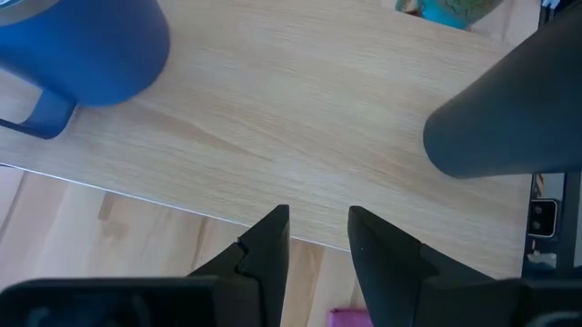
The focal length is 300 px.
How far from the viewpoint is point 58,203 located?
349mm

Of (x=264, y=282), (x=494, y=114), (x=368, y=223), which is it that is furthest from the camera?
(x=494, y=114)

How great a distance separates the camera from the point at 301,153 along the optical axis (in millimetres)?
229

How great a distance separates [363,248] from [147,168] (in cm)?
18.4

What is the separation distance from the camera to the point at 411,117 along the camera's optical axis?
238 mm

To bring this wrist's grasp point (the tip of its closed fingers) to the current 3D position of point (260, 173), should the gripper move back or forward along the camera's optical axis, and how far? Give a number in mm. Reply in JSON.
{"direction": "forward", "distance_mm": 115}

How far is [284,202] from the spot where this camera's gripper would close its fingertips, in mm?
116

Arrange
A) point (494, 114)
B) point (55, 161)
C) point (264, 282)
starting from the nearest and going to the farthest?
1. point (264, 282)
2. point (494, 114)
3. point (55, 161)

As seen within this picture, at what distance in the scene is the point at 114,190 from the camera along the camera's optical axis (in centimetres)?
21.3

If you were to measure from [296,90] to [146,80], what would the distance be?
112mm

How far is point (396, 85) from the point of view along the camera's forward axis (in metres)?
0.24

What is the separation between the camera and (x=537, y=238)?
224 mm

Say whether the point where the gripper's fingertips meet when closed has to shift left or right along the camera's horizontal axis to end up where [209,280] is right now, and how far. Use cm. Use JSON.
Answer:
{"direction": "left", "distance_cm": 2.0}

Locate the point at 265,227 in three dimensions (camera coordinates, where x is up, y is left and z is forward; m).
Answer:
(-0.018, 0.008, 0.085)

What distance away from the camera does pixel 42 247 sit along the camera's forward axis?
33.9 cm

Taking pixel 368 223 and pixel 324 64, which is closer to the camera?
pixel 368 223

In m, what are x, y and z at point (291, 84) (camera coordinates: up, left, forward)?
(0.065, 0.002, 0.235)

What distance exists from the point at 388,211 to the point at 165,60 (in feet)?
0.68

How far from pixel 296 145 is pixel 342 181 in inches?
1.76

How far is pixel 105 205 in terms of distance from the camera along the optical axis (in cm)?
35.3

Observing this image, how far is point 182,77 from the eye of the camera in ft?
0.75

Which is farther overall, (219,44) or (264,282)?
(219,44)

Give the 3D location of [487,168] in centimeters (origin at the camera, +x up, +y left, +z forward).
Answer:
(-0.1, -12.1, 18.1)

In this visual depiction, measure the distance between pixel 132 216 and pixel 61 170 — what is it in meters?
0.16

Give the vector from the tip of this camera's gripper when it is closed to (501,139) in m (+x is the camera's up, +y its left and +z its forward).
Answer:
(0.033, -0.098, 0.043)

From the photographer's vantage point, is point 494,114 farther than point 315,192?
No

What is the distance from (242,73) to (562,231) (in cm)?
26.7
